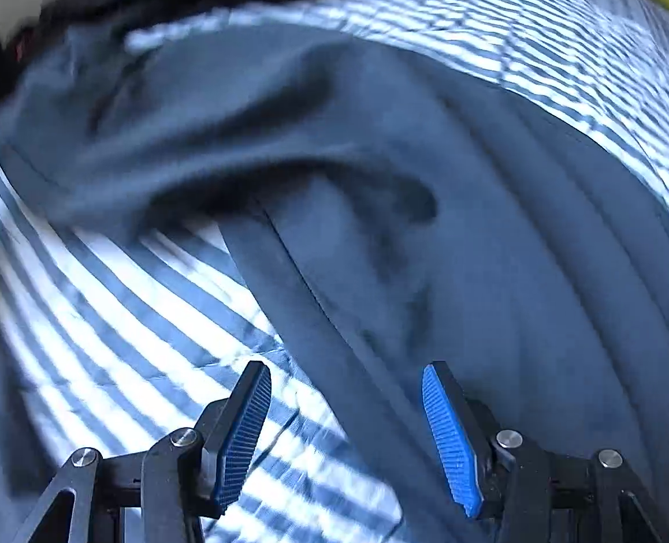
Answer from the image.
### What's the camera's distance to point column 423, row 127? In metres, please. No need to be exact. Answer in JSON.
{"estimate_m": 0.17}

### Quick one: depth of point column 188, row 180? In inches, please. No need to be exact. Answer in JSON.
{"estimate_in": 6}

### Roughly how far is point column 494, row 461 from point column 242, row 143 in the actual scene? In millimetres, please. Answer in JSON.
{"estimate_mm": 172}

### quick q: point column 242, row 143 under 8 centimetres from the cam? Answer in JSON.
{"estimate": false}

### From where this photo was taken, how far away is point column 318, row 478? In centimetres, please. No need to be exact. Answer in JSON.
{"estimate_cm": 13}

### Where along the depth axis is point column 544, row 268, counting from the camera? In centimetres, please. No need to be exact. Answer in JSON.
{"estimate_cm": 15}

